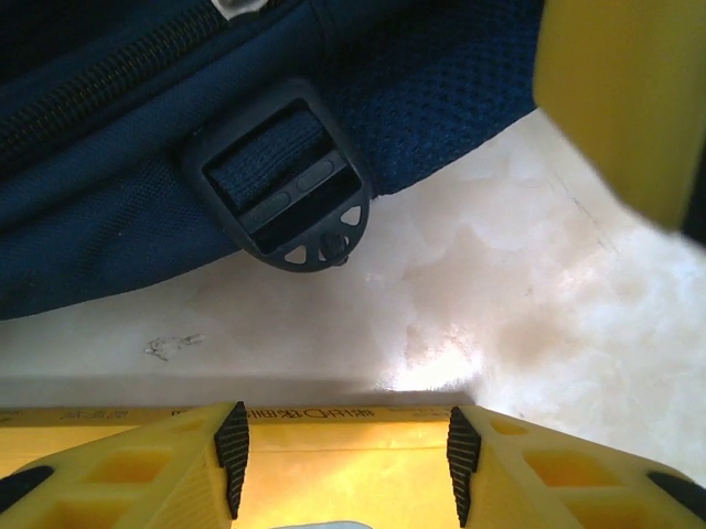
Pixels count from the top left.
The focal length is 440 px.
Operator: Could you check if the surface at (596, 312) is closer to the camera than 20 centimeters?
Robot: yes
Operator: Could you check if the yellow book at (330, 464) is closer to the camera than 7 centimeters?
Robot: no
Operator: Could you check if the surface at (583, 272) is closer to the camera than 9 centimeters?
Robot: no
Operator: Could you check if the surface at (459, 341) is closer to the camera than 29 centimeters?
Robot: yes
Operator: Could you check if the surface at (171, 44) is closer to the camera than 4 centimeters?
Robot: no
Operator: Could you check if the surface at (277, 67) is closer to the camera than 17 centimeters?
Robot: yes
